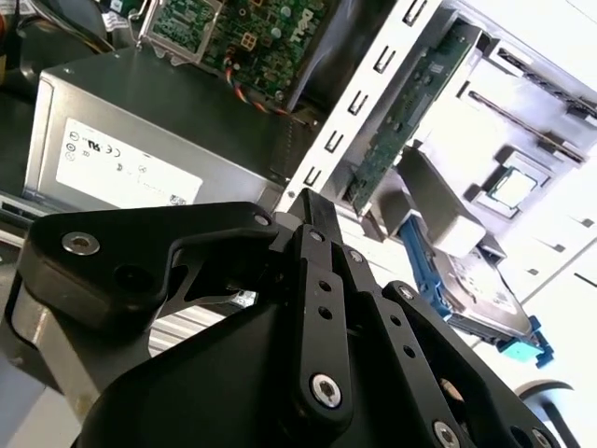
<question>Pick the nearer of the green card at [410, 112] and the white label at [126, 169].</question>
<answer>the white label</answer>
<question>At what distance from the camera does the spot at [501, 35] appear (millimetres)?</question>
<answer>about 309 mm</answer>
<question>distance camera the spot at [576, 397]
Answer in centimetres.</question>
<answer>about 197.2 cm</answer>
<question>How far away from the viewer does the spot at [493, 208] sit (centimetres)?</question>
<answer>about 38.2 cm</answer>
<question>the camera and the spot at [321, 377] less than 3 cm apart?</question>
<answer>no</answer>
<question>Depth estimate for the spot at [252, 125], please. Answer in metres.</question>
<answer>about 0.273 m</answer>
